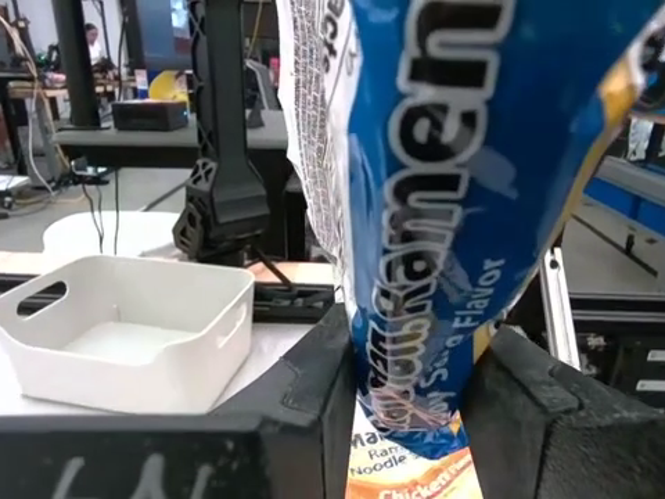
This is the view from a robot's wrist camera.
Find the distance between the surface at (39,477) and the surface at (219,36). Give it in centimetres.
46.7cm
Check whether the distance from the camera to the surface at (10,398) exceeds 26cm.
Yes
Distance of the surface at (219,36) from the lens (centimetres)?
43.9cm
From this vantage point, how far off is the surface at (36,89) (centimetres)?
380.6cm
Compare the depth of the surface at (618,237) and the surface at (381,476). Which is farther?
The surface at (618,237)
Which is further into the scene, the surface at (39,477) or the surface at (395,305)?
The surface at (395,305)
Please compute the straight-line distance between the surface at (36,89) and the surface at (395,305). Give it in centimetres.
463.7cm
